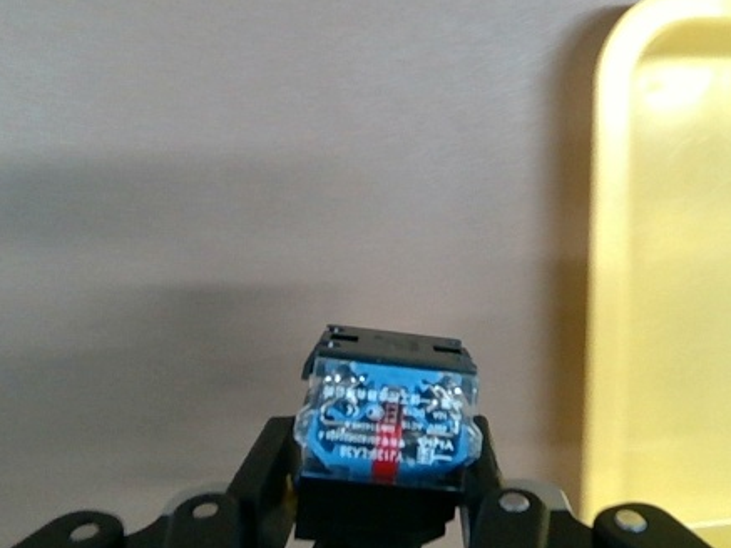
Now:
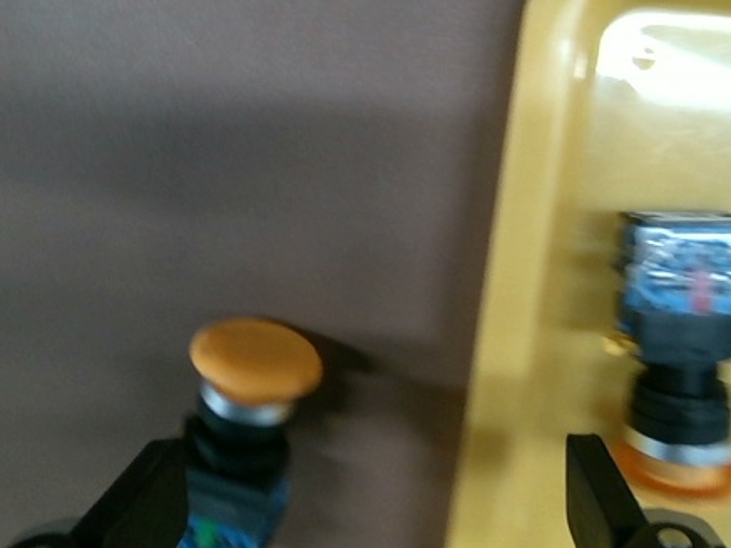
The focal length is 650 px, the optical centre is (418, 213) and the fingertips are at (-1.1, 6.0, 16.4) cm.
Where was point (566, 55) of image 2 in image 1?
[626, 100]
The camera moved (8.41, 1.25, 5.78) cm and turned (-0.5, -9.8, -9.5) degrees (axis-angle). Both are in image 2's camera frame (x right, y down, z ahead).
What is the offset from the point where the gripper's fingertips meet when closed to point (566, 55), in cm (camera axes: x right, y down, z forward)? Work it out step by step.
Match in image 1: (626, 100)
Lens distortion: small
Without the rotation = (626, 100) rotated by (0.5, 9.8, 9.5) degrees = (775, 134)
Disparity in x = 775 - 566 = 209 px
Pixels from centre = 775 - 418 = 357 px
Depth = (focal length * move right - pixels from centre * move ahead) / disparity = (650 * 8.41 - 357 * 5.78) / 209 = (5466.5 - 2063.46) / 209 = 3403.04 / 209 = 16.3 cm
Right of the camera = (x - centre x) * depth / focal length = (566 - 418) * 16.3 / 650 = 3.7 cm
Down from the camera = (y - centre y) * depth / focal length = (55 - 213) * 16.3 / 650 = -4.0 cm
Offset = (right, down, depth) - fingertips = (3.7, -4.0, 16.3) - (-1.1, 6.0, 16.4) = (4.8, -10.0, -0.1) cm
If I closed now, would that point be between the fingertips? no
